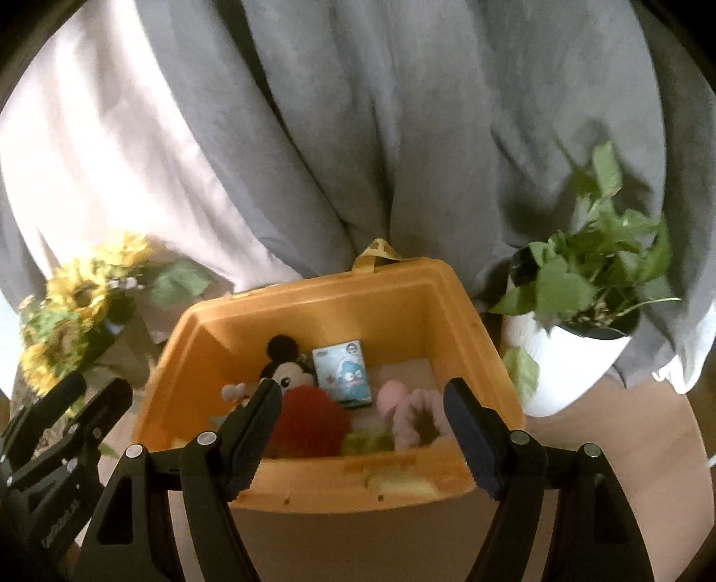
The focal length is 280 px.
How much farther away does the pink scrunchie at (412, 415) sit than the spot at (425, 104)?
2.7 inches
How much farther away does the Mickey Mouse plush at (287, 370) sit than the red plush at (309, 423)?
2.1 inches
More than 24 inches between the camera and the blue cartoon tissue pack at (343, 372)? Write 1 for yes and 0 for no.
0
Depth of the orange plastic bin at (457, 305) from the viewer?
8.4 inches
